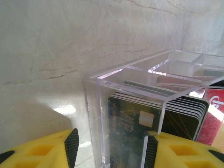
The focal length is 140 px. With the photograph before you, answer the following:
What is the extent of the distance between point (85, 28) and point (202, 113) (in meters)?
0.079

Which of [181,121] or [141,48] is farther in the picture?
[141,48]

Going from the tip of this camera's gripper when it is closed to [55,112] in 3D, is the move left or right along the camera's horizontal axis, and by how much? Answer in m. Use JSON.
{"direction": "left", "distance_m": 0.034}

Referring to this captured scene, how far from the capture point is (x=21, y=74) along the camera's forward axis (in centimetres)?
6.4

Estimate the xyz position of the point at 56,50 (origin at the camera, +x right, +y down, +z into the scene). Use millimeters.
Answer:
(-27, -17, 70)

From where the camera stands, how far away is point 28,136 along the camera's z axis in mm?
78

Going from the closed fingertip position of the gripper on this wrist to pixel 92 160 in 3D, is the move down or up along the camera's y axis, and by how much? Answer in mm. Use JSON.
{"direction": "down", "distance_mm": 34}

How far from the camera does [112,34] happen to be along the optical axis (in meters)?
0.088

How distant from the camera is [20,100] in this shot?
68mm

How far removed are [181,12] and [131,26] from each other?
0.063 metres

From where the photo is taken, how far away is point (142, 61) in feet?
0.378

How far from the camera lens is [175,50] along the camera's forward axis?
143mm

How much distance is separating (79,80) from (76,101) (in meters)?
0.014

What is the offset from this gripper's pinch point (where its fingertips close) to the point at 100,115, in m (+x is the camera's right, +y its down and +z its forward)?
(-0.008, -0.011, 0.015)

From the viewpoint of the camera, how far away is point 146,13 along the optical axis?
3.89 inches

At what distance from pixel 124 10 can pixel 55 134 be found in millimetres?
86

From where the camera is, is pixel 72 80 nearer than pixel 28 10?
No

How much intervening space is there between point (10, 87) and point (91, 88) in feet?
0.147

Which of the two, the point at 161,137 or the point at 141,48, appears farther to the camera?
the point at 141,48

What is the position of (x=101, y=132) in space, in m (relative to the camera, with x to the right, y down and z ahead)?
(-0.007, 0.040, 0.115)

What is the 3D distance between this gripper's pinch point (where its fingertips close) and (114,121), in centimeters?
1.1

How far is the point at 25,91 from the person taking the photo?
0.068m

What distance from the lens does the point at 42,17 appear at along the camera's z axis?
0.061m

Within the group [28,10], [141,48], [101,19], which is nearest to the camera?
[28,10]

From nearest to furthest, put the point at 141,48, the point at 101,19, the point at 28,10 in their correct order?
the point at 28,10 < the point at 101,19 < the point at 141,48

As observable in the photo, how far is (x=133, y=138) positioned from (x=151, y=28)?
84mm

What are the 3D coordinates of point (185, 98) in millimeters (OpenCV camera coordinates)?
(44, 8, 80)
